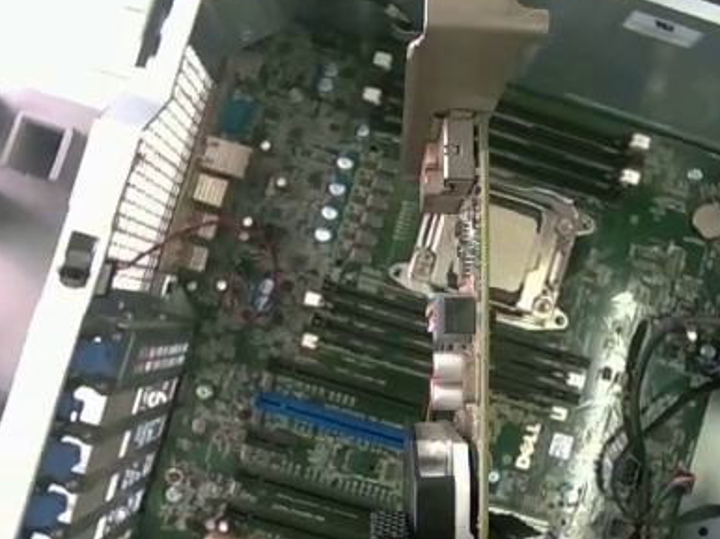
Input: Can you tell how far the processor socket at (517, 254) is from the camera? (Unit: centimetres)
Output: 40 cm
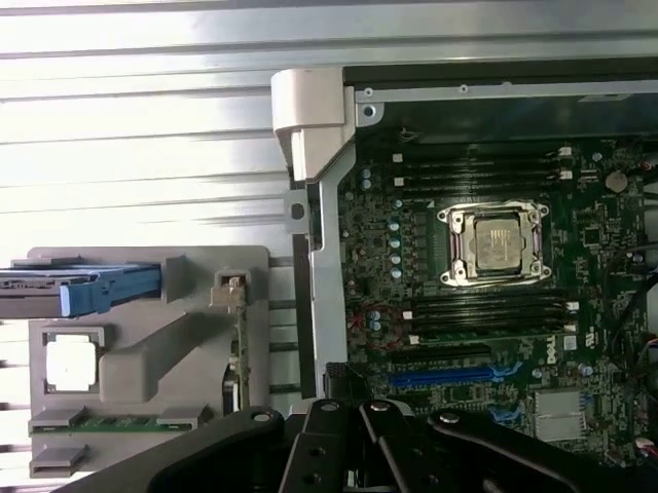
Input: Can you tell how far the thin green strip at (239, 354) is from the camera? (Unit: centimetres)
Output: 30 cm
